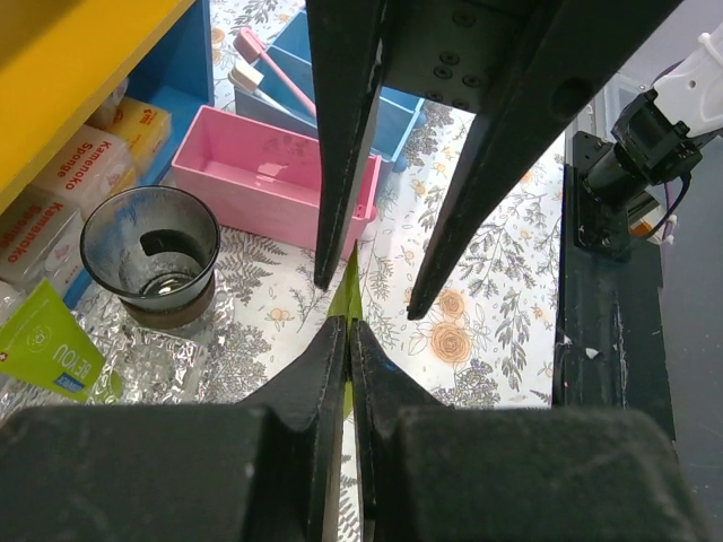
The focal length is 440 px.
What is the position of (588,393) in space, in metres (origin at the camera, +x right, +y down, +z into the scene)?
(0.230, 0.116, 0.429)

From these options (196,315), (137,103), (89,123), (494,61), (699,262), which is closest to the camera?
(494,61)

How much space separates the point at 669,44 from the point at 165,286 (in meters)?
0.791

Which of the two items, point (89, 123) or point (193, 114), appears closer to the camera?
point (89, 123)

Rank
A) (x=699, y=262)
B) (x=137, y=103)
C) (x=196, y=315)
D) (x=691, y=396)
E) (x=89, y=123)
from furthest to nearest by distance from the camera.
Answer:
(x=699, y=262) → (x=691, y=396) → (x=137, y=103) → (x=89, y=123) → (x=196, y=315)

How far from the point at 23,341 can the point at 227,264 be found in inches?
8.06

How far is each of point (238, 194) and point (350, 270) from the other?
24.9 centimetres

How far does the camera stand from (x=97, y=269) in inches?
10.54

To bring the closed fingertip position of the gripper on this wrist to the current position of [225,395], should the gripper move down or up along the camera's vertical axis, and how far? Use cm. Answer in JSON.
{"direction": "down", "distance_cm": 7.8}

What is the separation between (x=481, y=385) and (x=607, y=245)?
252 millimetres

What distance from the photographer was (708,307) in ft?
1.704

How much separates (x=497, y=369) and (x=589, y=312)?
0.141 metres

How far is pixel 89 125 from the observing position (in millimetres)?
377

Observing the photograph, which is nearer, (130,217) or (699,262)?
(130,217)

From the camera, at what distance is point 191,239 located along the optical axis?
0.326 meters

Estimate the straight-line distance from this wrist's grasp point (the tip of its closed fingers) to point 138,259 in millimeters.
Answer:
243

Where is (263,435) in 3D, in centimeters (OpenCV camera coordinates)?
(-0.7, 1.2, 3.3)

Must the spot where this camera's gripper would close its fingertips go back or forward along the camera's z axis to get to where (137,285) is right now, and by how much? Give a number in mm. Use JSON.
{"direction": "forward", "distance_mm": 187}

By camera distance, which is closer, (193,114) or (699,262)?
(193,114)

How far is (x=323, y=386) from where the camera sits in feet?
0.287

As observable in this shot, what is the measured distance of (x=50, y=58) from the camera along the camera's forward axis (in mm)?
288

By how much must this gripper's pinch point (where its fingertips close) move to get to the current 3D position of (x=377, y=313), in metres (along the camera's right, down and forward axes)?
(0.025, 0.018, 0.267)

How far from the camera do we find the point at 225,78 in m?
0.510

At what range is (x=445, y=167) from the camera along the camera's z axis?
1.722 ft

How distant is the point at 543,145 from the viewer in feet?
0.354

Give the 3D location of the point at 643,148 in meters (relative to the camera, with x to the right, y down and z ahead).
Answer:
(0.308, -0.134, 0.463)

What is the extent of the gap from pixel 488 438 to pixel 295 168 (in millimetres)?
425
